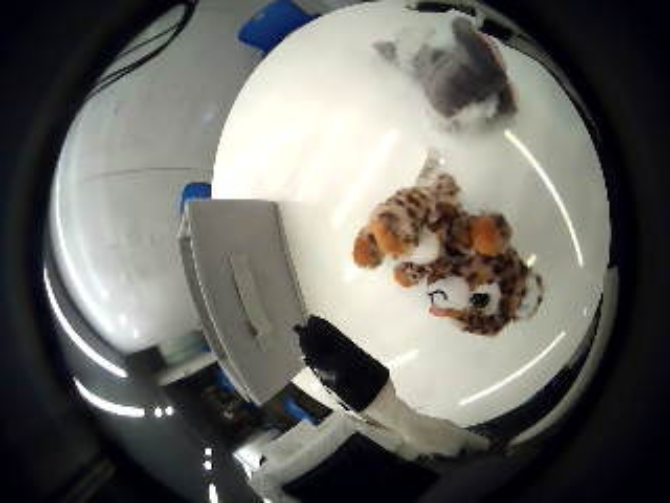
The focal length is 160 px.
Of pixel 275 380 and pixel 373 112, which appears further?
pixel 275 380

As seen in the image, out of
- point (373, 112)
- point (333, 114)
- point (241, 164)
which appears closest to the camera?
point (373, 112)

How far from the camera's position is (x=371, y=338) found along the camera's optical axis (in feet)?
0.72

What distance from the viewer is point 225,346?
0.16 meters

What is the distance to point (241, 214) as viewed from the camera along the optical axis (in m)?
0.22

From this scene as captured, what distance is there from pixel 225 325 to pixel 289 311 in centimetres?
11.2

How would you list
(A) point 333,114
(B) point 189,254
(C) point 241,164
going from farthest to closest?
1. (C) point 241,164
2. (B) point 189,254
3. (A) point 333,114

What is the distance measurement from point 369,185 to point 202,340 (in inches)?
219.34

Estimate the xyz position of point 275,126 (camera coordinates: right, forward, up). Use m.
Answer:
(-0.118, 0.263, 0.249)

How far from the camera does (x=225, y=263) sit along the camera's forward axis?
18.8cm

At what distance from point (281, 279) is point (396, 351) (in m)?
0.22

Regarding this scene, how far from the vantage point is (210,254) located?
0.566 ft

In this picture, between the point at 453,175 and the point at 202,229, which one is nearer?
the point at 453,175

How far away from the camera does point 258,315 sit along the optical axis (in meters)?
0.21

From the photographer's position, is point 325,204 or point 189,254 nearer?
point 325,204

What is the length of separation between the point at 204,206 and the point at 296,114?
0.22m

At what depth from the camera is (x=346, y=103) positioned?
17.6cm

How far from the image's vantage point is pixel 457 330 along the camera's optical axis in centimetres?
14.7

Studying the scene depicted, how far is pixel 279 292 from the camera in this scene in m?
0.25

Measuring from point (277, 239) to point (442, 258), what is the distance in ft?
0.81

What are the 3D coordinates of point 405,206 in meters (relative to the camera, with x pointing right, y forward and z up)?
(0.049, 0.099, 0.028)

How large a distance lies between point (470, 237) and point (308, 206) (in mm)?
216

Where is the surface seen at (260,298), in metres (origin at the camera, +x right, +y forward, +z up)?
(-0.109, 0.220, -0.077)
